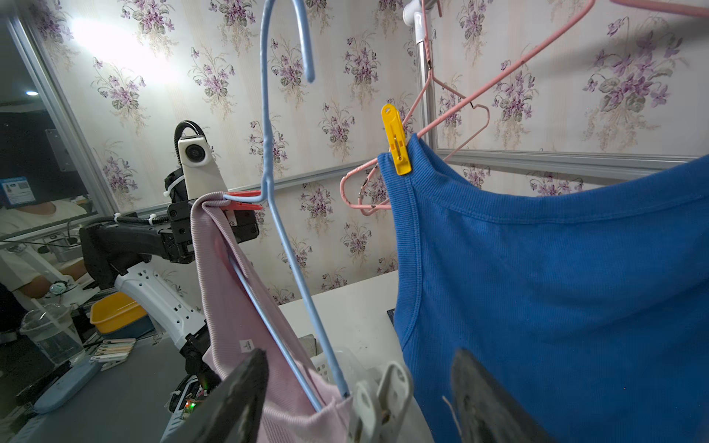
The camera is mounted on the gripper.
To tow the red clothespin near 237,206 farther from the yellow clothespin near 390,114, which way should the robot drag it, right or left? left
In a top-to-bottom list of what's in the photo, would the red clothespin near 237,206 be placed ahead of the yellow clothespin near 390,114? no
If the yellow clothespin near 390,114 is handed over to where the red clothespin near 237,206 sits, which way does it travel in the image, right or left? left
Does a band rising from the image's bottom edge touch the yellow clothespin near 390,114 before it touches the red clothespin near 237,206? no
